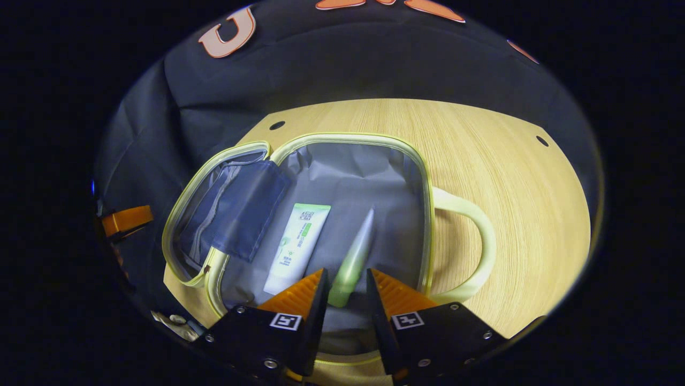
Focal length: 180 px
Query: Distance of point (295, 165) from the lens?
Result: 10.6 in
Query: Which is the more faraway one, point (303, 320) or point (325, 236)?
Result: point (325, 236)
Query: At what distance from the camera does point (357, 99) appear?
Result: 17.3 in
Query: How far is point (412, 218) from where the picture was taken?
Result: 8.1 in
